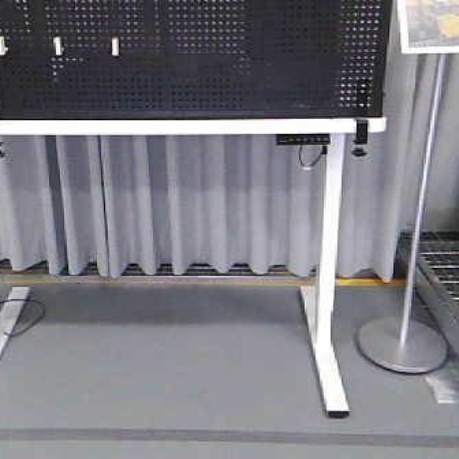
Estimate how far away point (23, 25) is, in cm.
149.6
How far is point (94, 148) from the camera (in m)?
2.321
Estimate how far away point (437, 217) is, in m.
2.638
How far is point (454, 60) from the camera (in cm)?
233.1
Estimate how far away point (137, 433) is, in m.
1.859
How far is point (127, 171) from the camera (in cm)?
244.2
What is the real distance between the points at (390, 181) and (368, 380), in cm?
71.0
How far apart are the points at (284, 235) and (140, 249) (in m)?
0.544
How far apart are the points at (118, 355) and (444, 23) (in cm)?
135.3
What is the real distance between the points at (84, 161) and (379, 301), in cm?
117.4
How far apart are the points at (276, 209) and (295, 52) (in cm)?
101.3
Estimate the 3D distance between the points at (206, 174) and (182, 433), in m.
0.945
